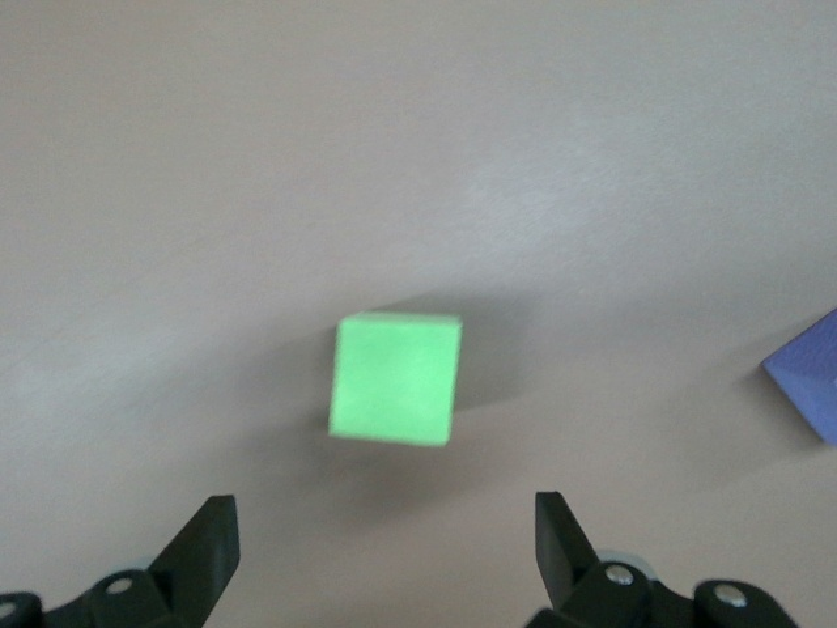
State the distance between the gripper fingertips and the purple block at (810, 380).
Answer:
23.4 centimetres
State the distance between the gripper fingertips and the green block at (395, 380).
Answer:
9.0 centimetres
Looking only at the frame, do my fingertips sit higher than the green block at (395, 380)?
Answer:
no
